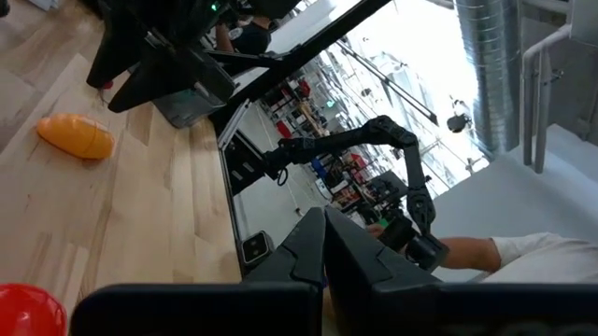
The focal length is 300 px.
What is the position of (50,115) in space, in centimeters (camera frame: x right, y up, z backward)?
(-26.8, 5.9, -32.0)

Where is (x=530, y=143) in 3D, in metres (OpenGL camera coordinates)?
(2.226, 0.265, -2.908)

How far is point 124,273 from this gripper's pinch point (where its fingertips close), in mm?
263

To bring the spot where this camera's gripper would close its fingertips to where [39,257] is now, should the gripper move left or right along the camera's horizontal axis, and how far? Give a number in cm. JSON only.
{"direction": "left", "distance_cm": 21.0}

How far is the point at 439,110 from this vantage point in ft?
13.083

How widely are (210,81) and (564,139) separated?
154.17 inches

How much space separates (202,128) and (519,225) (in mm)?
3233

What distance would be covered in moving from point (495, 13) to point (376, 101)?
1974 millimetres

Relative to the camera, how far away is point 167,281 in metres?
0.328

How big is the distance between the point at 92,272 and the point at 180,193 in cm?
20.2

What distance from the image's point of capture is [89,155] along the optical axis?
1.046ft

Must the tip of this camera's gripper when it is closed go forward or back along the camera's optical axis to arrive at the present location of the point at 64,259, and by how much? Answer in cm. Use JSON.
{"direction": "forward", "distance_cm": 13.5}

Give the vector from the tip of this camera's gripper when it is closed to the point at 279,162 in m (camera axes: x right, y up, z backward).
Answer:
(-0.075, 0.043, -0.825)

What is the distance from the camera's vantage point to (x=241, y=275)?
463 millimetres

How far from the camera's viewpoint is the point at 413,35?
3.759 meters

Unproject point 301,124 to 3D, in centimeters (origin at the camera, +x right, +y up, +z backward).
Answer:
(0.4, 66.0, -435.6)

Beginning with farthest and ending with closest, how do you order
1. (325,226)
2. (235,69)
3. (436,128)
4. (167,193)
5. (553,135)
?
(436,128) > (553,135) > (235,69) > (167,193) > (325,226)

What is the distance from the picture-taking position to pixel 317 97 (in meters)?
4.519

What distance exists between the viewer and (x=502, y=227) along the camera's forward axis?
2940 millimetres

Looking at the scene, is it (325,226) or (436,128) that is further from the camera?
(436,128)

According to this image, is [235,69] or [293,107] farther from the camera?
[293,107]

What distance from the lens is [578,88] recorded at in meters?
2.613

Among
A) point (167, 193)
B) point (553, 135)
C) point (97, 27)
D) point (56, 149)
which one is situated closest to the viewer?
point (56, 149)

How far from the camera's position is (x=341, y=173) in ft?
13.679

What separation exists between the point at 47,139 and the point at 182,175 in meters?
0.206

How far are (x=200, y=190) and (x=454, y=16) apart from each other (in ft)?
10.615

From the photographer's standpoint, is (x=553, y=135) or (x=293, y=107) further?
(x=293, y=107)
